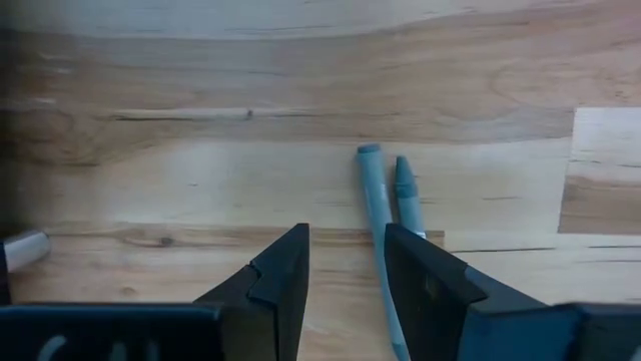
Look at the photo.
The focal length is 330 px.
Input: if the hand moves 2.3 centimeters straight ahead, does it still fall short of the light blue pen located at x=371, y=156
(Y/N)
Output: N
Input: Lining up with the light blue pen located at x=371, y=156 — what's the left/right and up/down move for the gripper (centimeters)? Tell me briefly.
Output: I'd say 0.6 centimeters right and 2.6 centimeters up.
